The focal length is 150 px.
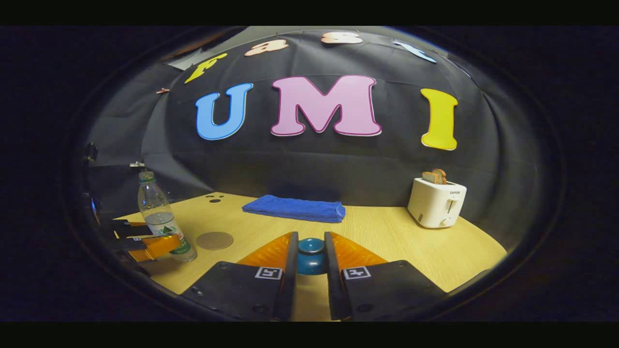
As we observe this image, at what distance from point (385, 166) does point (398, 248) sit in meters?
0.319

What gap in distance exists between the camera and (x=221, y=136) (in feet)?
1.685

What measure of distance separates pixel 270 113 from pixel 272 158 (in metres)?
0.193

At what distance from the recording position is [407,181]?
461mm

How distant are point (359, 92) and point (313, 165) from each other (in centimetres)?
34.5

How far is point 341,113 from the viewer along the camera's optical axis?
411mm

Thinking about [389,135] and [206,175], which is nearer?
[389,135]

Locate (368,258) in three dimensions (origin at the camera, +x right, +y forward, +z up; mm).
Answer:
(42, 85, -59)

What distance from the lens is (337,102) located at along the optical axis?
39.6 centimetres

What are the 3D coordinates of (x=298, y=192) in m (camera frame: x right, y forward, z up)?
(-0.043, 0.568, -0.028)

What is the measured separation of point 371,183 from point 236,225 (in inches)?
18.83

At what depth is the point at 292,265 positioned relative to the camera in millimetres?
80

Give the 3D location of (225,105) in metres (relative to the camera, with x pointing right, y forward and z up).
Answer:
(-0.367, 0.448, 0.399)

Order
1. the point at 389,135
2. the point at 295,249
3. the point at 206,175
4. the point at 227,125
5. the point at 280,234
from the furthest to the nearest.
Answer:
1. the point at 206,175
2. the point at 227,125
3. the point at 389,135
4. the point at 280,234
5. the point at 295,249

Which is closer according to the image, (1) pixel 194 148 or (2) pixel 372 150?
(2) pixel 372 150

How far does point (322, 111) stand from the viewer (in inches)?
16.54

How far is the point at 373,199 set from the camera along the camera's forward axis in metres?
0.526

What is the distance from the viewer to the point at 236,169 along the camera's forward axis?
57.9 cm

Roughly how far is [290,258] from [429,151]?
0.593 meters

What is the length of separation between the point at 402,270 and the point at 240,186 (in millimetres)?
678

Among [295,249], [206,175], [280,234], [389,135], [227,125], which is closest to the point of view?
[295,249]

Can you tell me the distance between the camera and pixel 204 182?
24.09 inches

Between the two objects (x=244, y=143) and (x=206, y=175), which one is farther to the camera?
(x=206, y=175)
